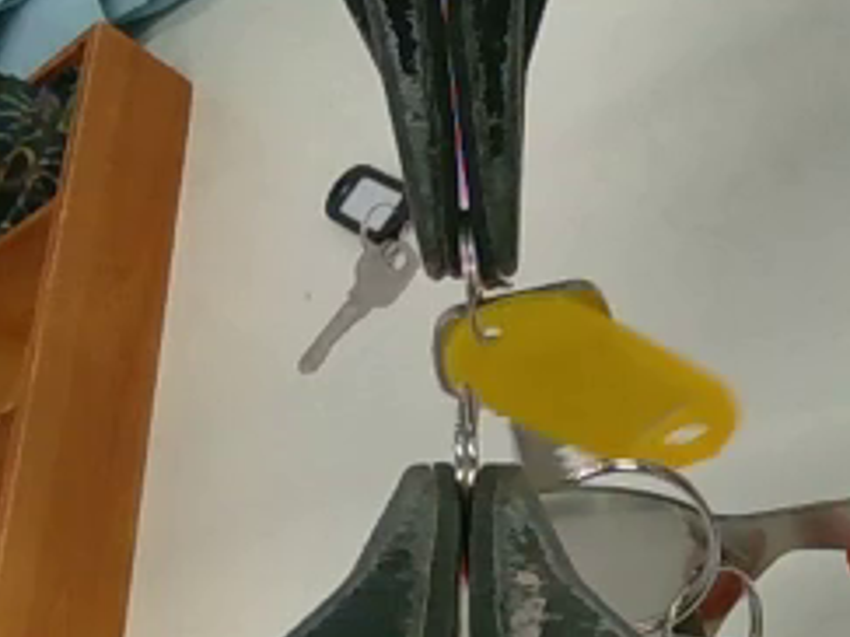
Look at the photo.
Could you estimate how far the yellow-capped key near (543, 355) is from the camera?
16.8 centimetres

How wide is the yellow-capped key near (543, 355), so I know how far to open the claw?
1.6 centimetres

